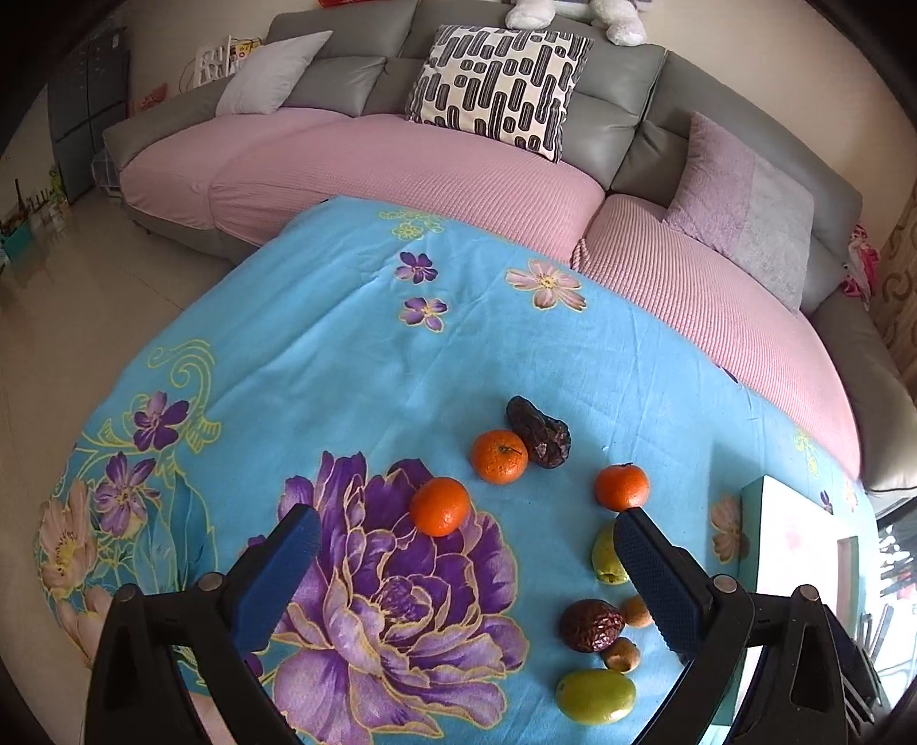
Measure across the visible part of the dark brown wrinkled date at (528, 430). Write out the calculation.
True span ≈ 4.9 cm
Endpoints: (507, 417), (568, 454)
Span in pixels = √((568 - 507)² + (454 - 417)²) = 71 px
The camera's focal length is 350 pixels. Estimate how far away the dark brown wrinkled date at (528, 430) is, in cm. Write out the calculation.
Depth = focal length × true span / span in pixels = 350 × 4.9 / 71 = 24.2 cm
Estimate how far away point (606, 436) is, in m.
0.27
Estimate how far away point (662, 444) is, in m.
0.28
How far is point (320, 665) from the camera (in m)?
0.15
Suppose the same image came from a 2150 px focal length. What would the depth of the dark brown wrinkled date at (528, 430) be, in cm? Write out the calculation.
Depth = focal length × true span / span in pixels = 2150 × 4.9 / 71 = 148.4 cm
